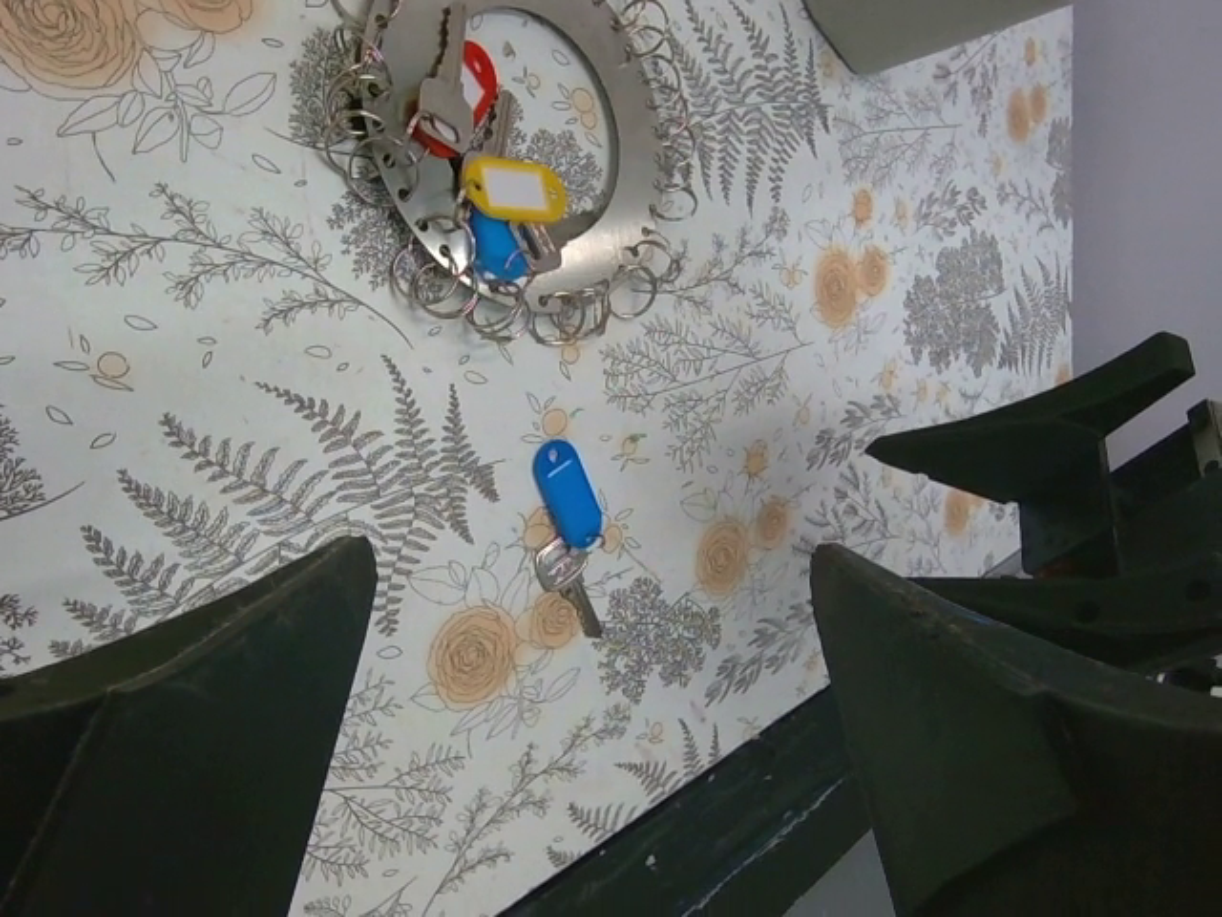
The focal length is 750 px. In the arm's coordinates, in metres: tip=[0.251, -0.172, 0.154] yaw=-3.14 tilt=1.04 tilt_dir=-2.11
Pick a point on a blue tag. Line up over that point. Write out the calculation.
Blue tag: at (569, 501)
Going straight down, the gripper lands at: (325, 504)
Error right in the image: about 0.099 m
Error up in the image: about -0.004 m
Image right, in the arm's axes = (cos(yaw), sin(yaw)) = (cos(-3.14), sin(-3.14)) = (-1.000, -0.002)
Image up, in the arm's axes = (-sin(yaw), cos(yaw)) = (0.002, -1.000)
Move = error right * image right + error up * image up = 0.099 * (-1.000, -0.002) + (-0.004) * (0.002, -1.000) = (-0.099, 0.004) m
Goal = tip + move = (0.251, -0.172) + (-0.099, 0.004) = (0.152, -0.168) m
Length of the move = sqrt((-0.099)^2 + 0.004^2) = 0.099 m
Already lined up (within 0.02 m)? 0.099 >= 0.02, so no
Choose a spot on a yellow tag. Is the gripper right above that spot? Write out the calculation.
Yellow tag: at (520, 191)
Going straight down, the gripper lands at: (325, 504)
Error right in the image: about 0.066 m
Error up in the image: about 0.114 m
Image right, in the arm's axes = (cos(yaw), sin(yaw)) = (cos(-3.14), sin(-3.14)) = (-1.000, -0.002)
Image up, in the arm's axes = (-sin(yaw), cos(yaw)) = (0.002, -1.000)
Move = error right * image right + error up * image up = 0.066 * (-1.000, -0.002) + 0.114 * (0.002, -1.000) = (-0.066, -0.114) m
Goal = tip + move = (0.251, -0.172) + (-0.066, -0.114) = (0.185, -0.286) m
Length of the move = sqrt((-0.066)^2 + (-0.114)^2) = 0.132 m
Lined up (within 0.02 m)? 0.132 >= 0.02, so no
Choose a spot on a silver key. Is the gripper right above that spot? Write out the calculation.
Silver key: at (558, 564)
Going straight down, the gripper lands at: (325, 504)
Error right in the image: about 0.098 m
Error up in the image: about -0.030 m
Image right, in the arm's axes = (cos(yaw), sin(yaw)) = (cos(-3.14), sin(-3.14)) = (-1.000, -0.002)
Image up, in the arm's axes = (-sin(yaw), cos(yaw)) = (0.002, -1.000)
Move = error right * image right + error up * image up = 0.098 * (-1.000, -0.002) + (-0.030) * (0.002, -1.000) = (-0.098, 0.030) m
Goal = tip + move = (0.251, -0.172) + (-0.098, 0.030) = (0.153, -0.142) m
Length of the move = sqrt((-0.098)^2 + 0.030^2) = 0.102 m
Lined up (within 0.02 m)? 0.102 >= 0.02, so no
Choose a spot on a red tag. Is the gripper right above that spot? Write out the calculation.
Red tag: at (482, 85)
Going straight down, the gripper lands at: (325, 504)
Error right in the image: about 0.054 m
Error up in the image: about 0.152 m
Image right, in the arm's axes = (cos(yaw), sin(yaw)) = (cos(-3.14), sin(-3.14)) = (-1.000, -0.002)
Image up, in the arm's axes = (-sin(yaw), cos(yaw)) = (0.002, -1.000)
Move = error right * image right + error up * image up = 0.054 * (-1.000, -0.002) + 0.152 * (0.002, -1.000) = (-0.054, -0.152) m
Goal = tip + move = (0.251, -0.172) + (-0.054, -0.152) = (0.197, -0.324) m
Length of the move = sqrt((-0.054)^2 + (-0.152)^2) = 0.161 m
Lined up (within 0.02 m)? 0.161 >= 0.02, so no
